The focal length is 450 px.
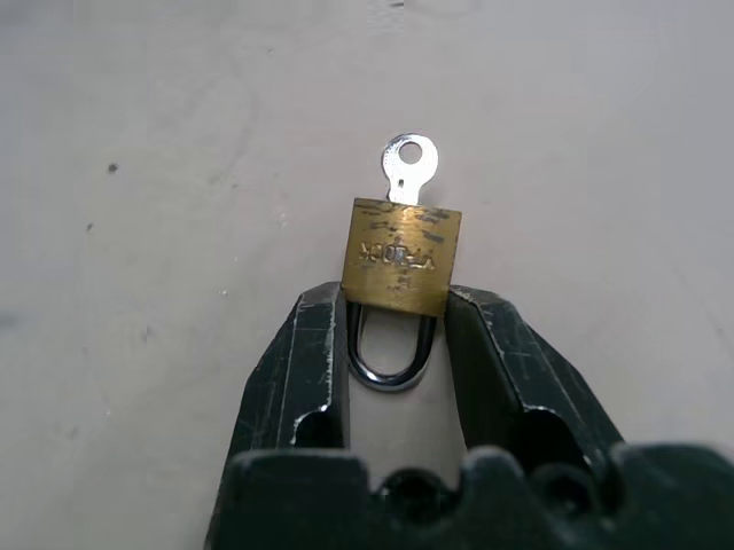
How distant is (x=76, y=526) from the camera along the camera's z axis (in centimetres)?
9.2

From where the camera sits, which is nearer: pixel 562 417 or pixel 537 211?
pixel 562 417

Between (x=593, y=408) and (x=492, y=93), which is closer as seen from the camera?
(x=593, y=408)

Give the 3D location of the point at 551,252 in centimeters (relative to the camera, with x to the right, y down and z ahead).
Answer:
(4.9, -0.6, 11.6)

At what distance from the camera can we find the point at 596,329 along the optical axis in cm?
11.0

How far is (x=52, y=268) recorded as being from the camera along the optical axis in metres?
0.109

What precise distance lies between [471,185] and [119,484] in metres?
0.110

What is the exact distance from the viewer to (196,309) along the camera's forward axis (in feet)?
0.357

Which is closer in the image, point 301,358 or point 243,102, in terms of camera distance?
point 301,358

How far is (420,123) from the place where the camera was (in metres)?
0.129

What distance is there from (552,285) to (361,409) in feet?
0.186

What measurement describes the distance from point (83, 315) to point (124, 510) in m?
0.045

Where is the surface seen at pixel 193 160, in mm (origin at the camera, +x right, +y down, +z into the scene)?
(-45, -30, 121)

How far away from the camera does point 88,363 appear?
10.3 cm

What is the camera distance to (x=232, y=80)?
5.12 inches

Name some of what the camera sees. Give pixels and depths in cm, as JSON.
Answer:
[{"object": "brass padlock", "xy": [401, 256], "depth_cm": 10.0}]

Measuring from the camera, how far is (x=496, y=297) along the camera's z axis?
91 millimetres
